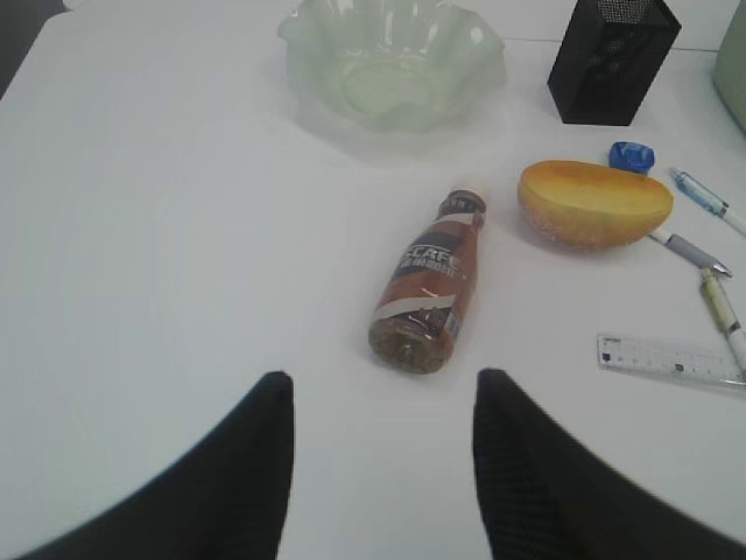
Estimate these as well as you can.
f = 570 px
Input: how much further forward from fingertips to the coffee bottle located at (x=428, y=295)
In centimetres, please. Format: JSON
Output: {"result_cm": 22.8}
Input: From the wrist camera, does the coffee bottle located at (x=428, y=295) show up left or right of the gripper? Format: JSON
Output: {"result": "right"}
